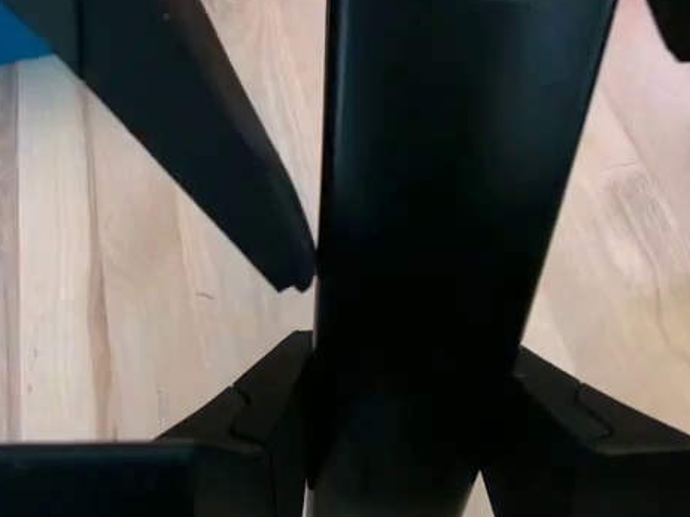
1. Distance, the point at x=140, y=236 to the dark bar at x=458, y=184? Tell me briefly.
I get 25.9 cm.
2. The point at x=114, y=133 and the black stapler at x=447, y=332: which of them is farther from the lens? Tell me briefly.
The point at x=114, y=133 is farther.
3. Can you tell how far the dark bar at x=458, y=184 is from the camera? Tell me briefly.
About 6.0 cm from the camera.
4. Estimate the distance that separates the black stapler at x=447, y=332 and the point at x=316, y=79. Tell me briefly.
~28.9 cm
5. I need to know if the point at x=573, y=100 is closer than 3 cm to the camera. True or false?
False.
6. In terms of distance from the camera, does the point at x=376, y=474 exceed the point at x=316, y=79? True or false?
False.
